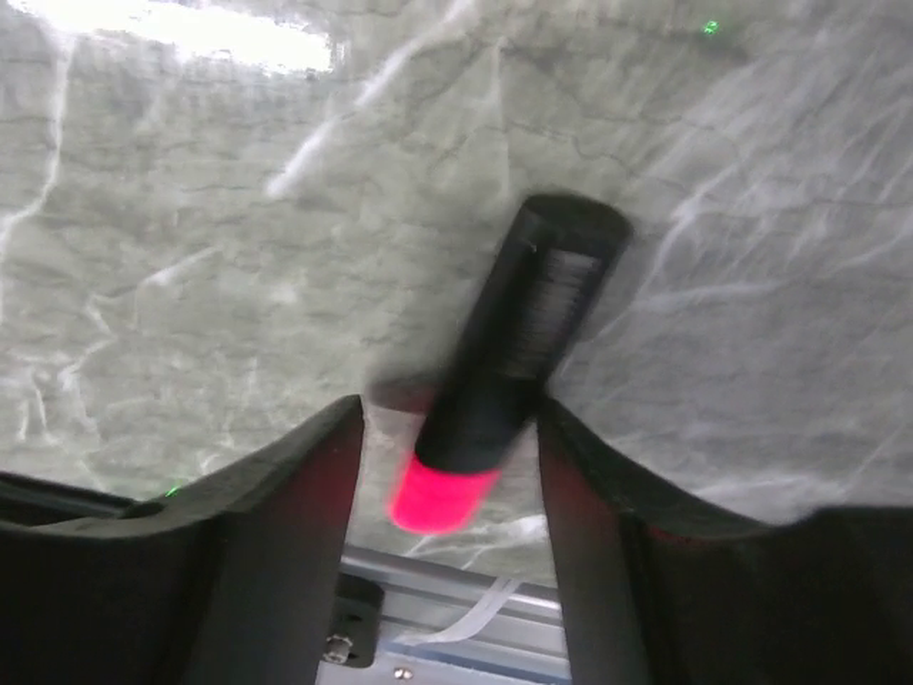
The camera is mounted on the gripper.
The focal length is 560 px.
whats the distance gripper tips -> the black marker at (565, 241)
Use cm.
Distance is 6.2 centimetres.
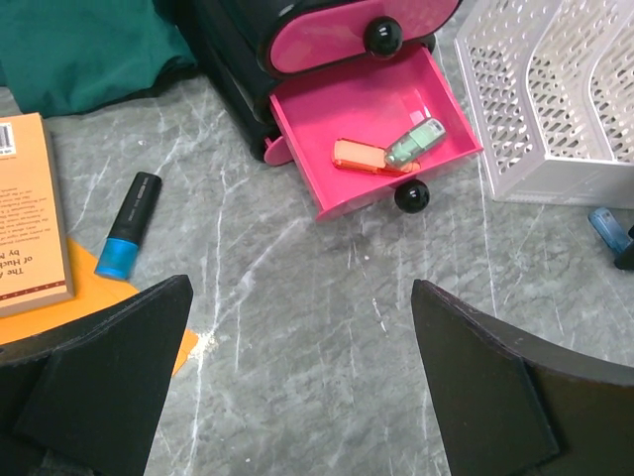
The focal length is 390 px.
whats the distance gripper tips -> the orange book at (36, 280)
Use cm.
Distance is 26.7 centimetres.
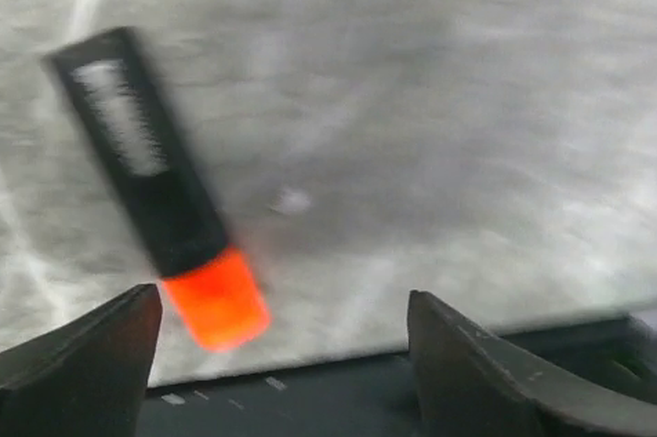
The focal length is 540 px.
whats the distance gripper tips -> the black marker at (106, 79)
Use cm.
Distance is 7.5 centimetres.
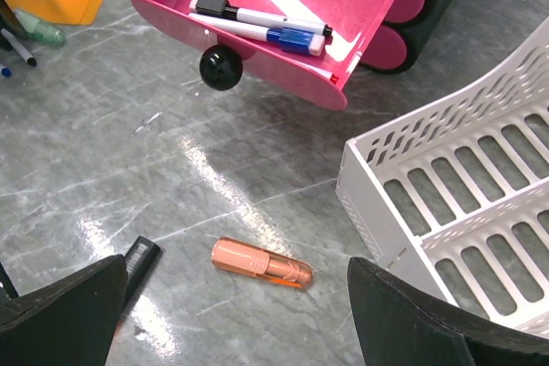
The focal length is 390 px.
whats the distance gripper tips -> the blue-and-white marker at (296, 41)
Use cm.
Distance is 18.7 centimetres.
